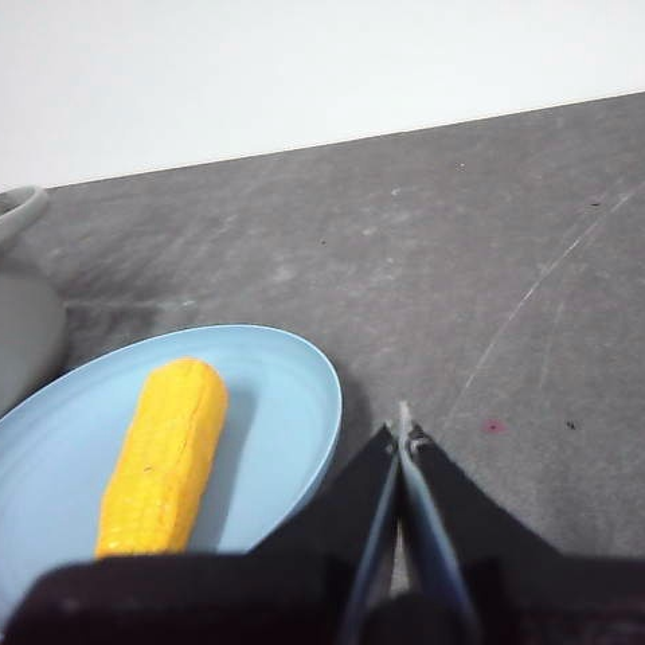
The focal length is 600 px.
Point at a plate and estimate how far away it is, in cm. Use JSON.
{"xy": [36, 470], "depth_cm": 32.2}
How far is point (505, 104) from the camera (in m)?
0.71
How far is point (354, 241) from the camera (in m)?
0.51
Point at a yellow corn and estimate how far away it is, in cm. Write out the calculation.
Location: (151, 503)
Edges: (123, 450), (207, 476)
Apparent size = √((207 - 123)² + (476 - 450)²) = 88 px
Real size ≈ 3.9 cm
Depth = focal length · real size / apparent size = 600 · 3.9 / 88 = 26.6 cm
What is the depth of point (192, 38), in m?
0.69
